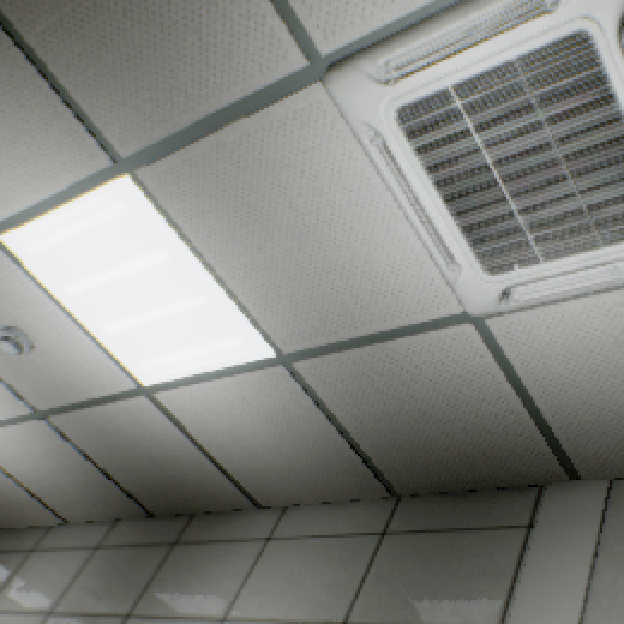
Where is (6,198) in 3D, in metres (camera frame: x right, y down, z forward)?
(-1.22, -0.45, 3.53)

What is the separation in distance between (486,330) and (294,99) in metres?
1.05

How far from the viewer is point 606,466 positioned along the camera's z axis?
3.00m

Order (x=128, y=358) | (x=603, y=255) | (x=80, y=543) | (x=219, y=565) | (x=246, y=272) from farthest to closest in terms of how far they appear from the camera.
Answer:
(x=80, y=543) → (x=219, y=565) → (x=128, y=358) → (x=246, y=272) → (x=603, y=255)

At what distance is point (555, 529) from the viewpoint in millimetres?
3012

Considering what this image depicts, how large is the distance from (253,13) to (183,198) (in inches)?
33.6

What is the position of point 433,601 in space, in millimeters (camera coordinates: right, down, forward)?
(528, 1242, 3159)

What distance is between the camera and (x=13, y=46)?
9.63 feet

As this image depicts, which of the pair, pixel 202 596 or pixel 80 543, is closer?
pixel 202 596

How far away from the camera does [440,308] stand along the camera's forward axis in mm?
2835

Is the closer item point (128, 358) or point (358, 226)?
point (358, 226)

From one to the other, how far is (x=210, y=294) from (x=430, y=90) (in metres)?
1.49

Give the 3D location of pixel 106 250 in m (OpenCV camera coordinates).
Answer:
(-0.82, -0.24, 3.48)

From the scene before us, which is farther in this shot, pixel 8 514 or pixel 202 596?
pixel 8 514

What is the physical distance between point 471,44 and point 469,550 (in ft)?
7.04

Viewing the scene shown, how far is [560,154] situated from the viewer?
215 cm

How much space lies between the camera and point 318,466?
3.94 meters

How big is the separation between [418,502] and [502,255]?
1679mm

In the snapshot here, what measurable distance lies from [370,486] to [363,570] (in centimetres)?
44

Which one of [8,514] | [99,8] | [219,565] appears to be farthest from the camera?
[8,514]

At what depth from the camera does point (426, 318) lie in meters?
2.90

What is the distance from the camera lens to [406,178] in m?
2.46

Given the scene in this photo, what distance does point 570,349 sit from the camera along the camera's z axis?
8.79 ft
